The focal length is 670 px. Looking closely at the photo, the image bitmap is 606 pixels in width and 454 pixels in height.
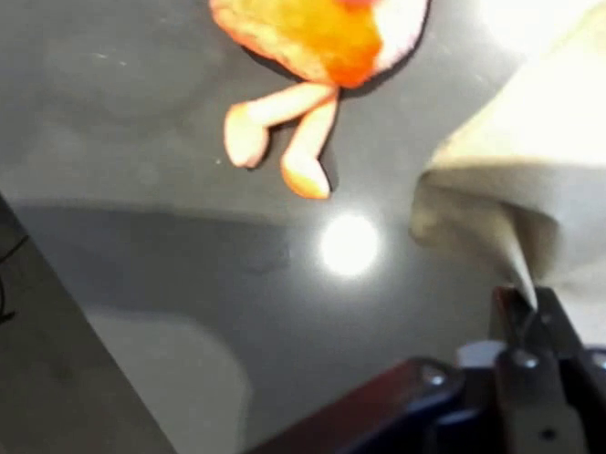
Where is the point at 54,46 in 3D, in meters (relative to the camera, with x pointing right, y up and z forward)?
(-0.153, 0.113, 0.459)

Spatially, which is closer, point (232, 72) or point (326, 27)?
point (326, 27)

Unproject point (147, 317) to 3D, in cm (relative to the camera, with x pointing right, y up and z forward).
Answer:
(-10.4, -6.3, 47.6)

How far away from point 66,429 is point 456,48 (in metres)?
1.584

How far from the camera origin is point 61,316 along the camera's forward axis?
163.6cm

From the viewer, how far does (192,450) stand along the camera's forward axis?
1.596 ft

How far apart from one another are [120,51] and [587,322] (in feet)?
1.187

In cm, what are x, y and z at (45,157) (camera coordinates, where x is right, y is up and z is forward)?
(-16.6, 4.5, 47.6)

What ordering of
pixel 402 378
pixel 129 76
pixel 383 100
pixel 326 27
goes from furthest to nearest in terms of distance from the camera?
pixel 129 76 > pixel 383 100 > pixel 326 27 > pixel 402 378

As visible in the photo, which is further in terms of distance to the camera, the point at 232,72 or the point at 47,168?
the point at 47,168

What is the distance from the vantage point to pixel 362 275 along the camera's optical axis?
425 mm

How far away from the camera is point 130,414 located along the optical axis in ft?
5.358

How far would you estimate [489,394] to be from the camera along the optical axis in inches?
4.66

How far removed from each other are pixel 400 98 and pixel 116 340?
258mm

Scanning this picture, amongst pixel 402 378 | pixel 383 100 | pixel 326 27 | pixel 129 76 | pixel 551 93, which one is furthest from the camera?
pixel 129 76

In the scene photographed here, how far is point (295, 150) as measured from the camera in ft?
1.300

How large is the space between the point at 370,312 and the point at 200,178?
138mm

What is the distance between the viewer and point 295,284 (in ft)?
1.443

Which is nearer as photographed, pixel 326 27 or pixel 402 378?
pixel 402 378

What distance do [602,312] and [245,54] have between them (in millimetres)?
307

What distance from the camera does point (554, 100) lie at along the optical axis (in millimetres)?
137

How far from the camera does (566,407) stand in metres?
0.098

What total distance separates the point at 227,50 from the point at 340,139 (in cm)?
8.7
